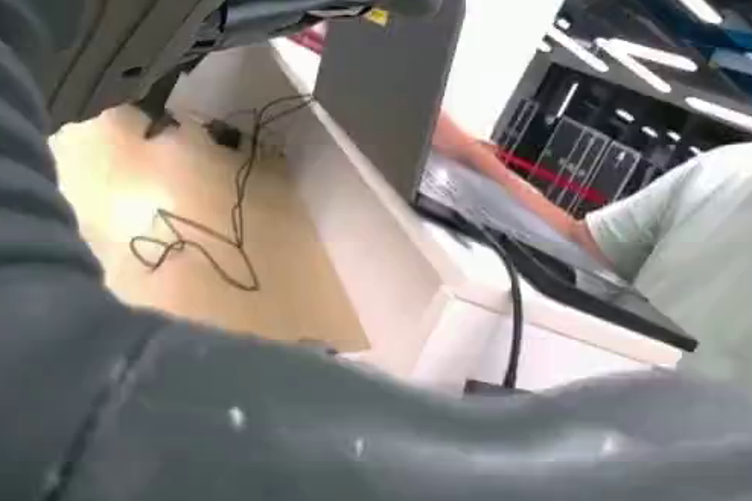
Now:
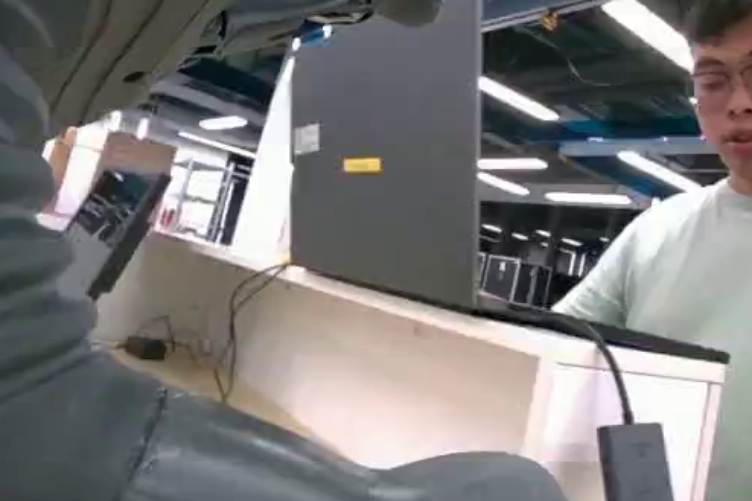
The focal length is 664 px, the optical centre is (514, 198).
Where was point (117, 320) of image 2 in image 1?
[215, 93]
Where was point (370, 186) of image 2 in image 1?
[376, 40]
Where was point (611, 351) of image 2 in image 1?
[525, 301]
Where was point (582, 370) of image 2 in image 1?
[480, 310]
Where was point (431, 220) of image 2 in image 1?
[406, 95]
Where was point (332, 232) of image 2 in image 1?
[343, 77]
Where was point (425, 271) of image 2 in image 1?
[390, 149]
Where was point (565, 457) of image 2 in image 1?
[437, 392]
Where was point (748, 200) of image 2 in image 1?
out of view
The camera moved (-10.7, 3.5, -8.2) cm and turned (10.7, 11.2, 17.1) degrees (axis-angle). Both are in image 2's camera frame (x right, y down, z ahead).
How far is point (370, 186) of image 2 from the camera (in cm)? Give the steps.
Match in image 1: (376, 40)
Lens distortion: small
With the camera's turn undone = (376, 40) rotated by (-10.7, -11.2, -17.1) degrees = (214, 228)
Shift in x = 214 − 370 = -156 px
Pixels from centre = 214 − 514 = -300 px
Depth = (focal length × move right − pixels from centre × move ahead) / shift = (664 × (-10.7) − (-300) × (-8.2)) / (-156) = (-7104.8 − 2460) / (-156) = -9564.8 / (-156) = 61.3 cm
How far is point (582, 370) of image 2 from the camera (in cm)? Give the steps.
Match in image 1: (480, 310)
Lens distortion: small
With the camera's turn undone = (480, 310) rotated by (-10.7, -11.2, -17.1) degrees = (400, 472)
Shift in x = 400 − 582 = -182 px
Pixels from centre = 400 − 514 = -114 px
Depth = (focal length × move right − pixels from centre × move ahead) / shift = (664 × (-10.7) − (-114) × (-8.2)) / (-182) = (-7104.8 − 934.8) / (-182) = -8039.6 / (-182) = 44.2 cm
